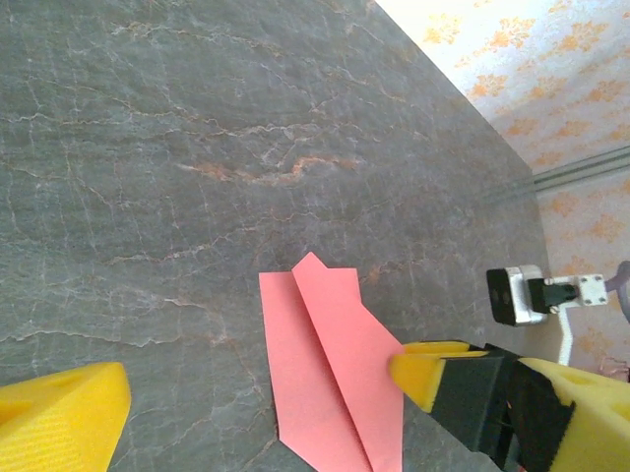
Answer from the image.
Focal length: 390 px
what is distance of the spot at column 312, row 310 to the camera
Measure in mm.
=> 263
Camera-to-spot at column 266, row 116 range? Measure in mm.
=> 286
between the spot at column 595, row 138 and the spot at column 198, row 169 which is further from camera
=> spot at column 595, row 138
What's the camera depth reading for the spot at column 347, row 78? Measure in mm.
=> 379
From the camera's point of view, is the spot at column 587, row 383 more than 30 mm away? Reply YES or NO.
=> YES
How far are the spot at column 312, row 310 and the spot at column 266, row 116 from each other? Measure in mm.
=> 145
